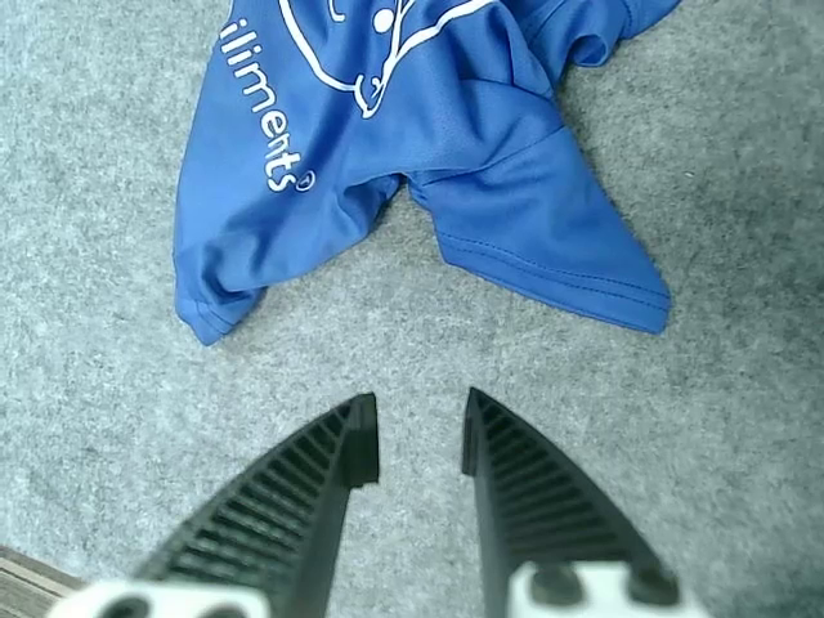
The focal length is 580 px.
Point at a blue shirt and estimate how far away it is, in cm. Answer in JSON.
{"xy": [425, 153], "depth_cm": 23.7}
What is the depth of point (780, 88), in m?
0.250
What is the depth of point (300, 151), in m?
0.282
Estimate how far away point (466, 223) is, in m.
0.260
